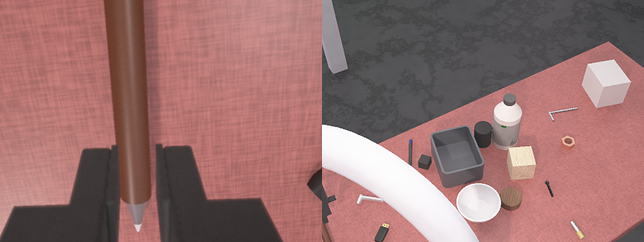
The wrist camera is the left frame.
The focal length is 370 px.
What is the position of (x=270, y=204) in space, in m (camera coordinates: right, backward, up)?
(0.059, -0.202, -0.045)

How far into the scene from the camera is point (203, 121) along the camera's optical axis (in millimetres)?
177

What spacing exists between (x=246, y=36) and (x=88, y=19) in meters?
0.068

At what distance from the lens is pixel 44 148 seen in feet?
0.581

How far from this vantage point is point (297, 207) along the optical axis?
8.05 inches

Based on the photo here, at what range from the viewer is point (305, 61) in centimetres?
16.7

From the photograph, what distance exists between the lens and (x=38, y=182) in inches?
7.30

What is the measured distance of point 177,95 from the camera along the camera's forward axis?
17.0cm

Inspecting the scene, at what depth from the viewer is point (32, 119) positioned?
6.68 inches

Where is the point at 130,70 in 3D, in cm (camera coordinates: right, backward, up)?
(-1.2, -14.7, 2.0)

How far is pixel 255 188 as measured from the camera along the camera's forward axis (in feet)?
0.646

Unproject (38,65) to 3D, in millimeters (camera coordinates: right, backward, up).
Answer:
(-53, -159, 24)

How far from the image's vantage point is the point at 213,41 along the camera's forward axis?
16.0 centimetres
